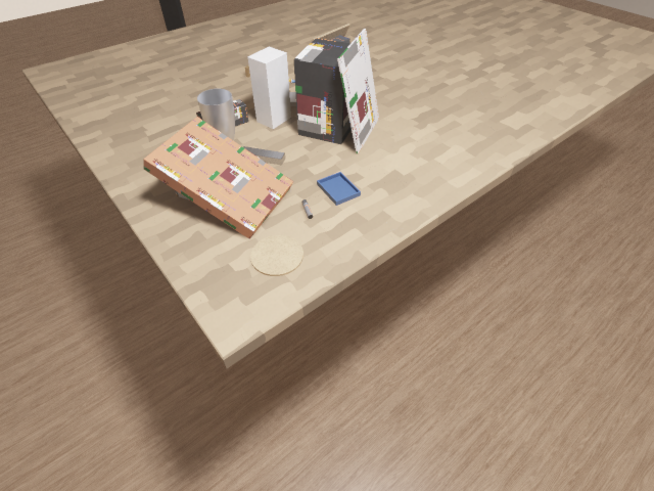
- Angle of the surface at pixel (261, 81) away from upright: 0 deg
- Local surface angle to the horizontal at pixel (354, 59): 76 deg
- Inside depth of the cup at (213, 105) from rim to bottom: 0.10 m
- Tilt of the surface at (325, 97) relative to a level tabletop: 90 deg
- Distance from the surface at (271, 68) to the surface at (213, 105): 0.15 m
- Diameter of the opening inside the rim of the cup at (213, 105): 0.07 m
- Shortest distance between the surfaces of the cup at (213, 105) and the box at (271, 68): 0.07 m
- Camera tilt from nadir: 42 deg
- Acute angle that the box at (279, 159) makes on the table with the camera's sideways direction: 15 deg
